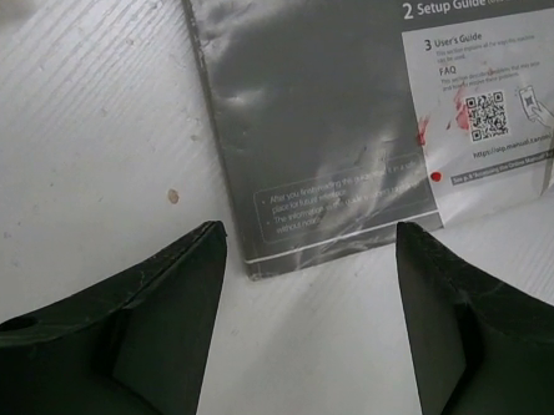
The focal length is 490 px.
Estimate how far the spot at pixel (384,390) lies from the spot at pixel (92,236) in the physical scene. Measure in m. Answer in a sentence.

Measured in 3D, the distance from the spot at pixel (92,236) to the spot at pixel (384,390) is 0.146 metres.

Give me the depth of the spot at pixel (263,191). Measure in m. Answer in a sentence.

The image puts the spot at pixel (263,191) at a depth of 0.196 metres.

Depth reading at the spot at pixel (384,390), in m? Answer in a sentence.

The estimated depth of the spot at pixel (384,390) from the camera is 0.229 metres.

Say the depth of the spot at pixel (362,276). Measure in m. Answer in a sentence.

The depth at the spot at pixel (362,276) is 0.219 metres.

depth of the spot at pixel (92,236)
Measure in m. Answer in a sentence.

The range from the camera to the spot at pixel (92,236) is 0.190 metres.

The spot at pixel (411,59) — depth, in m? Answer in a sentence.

The depth at the spot at pixel (411,59) is 0.201 metres.

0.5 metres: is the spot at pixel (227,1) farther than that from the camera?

no

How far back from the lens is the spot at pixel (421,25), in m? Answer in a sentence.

The spot at pixel (421,25) is at a depth of 0.200 metres.

